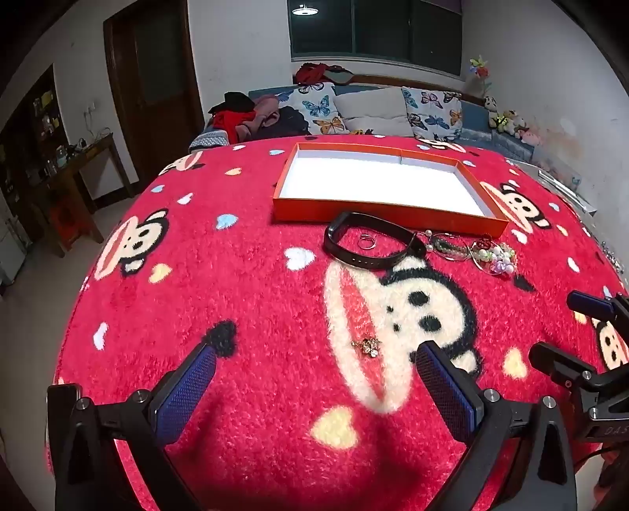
Q1. Report the depth value at the surface at [232, 401]. In inches, please.
A1. 5.8 inches

Q2. dist the surface at [309, 301] to the surface at [232, 401] (inches)?
A2. 4.0 inches

Q3. Estimate the distance that separates the surface at [311, 219] and the surface at [260, 260]. In inches, please.
A3. 3.1 inches

Q4. Say the depth of the surface at [309, 301]. In inches, please.
A4. 8.0 inches

Q5. How far does the surface at [311, 219] lie from the point of view of this shot (inches)?
A5. 10.7 inches

Q6. How far does the camera sit from the surface at [255, 285] (inches)?
A6. 8.5 inches

Q7. does the camera sit more than 6 inches from the surface at [370, 181]
Yes or no?
A7. yes

Q8. In this photo, does the surface at [260, 260] lie less than 4 inches from the point the shot was taken from? Yes or no?
A8. no

